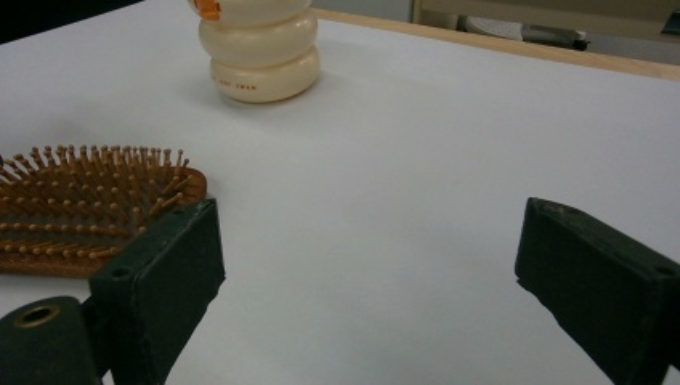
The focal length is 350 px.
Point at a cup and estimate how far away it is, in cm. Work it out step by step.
Location: (262, 55)
Endpoints: (207, 51), (318, 51)
Apparent size = 318 − 207 = 111 px
Real size ≈ 9.5 cm
Depth = focal length × real size / apparent size = 350 × 9.5 / 111 = 30.0 cm
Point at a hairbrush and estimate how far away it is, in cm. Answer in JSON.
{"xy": [89, 212], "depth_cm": 19.9}
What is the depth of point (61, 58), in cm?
41.4
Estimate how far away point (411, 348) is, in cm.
15.1
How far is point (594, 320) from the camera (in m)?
0.073
